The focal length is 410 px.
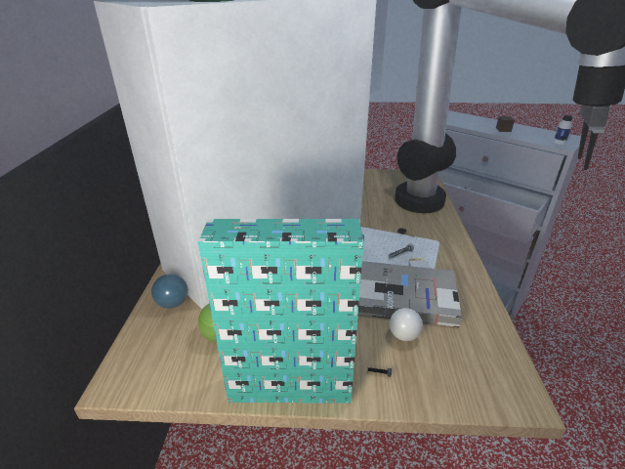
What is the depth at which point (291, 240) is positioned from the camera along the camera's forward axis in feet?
1.505

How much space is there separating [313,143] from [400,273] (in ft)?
1.044

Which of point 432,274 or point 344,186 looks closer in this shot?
point 432,274

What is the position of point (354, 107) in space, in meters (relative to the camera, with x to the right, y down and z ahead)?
(0.087, -0.264, 0.850)

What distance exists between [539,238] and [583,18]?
119.5 cm

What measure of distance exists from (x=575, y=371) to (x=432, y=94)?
4.580 feet

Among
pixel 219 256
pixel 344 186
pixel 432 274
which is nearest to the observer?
pixel 219 256

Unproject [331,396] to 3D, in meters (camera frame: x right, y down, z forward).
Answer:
(0.028, 0.241, 0.608)

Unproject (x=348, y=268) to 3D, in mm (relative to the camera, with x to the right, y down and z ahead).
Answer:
(42, 39, 477)

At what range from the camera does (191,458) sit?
138.2cm

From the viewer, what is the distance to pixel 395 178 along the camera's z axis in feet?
4.200

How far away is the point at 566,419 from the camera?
149.7cm

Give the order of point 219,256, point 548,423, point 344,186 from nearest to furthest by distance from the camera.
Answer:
point 219,256, point 548,423, point 344,186

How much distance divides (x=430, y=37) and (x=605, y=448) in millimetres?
1482

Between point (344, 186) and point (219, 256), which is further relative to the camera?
point (344, 186)

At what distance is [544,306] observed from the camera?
6.561 feet

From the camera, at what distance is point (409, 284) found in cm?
80.9

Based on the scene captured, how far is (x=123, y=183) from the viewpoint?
1107mm

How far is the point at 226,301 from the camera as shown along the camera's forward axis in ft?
1.661

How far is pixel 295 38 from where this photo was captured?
2.239 feet

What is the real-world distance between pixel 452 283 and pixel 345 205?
0.304 metres

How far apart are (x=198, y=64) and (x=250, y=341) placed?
1.305 ft

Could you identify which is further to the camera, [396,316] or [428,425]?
[396,316]
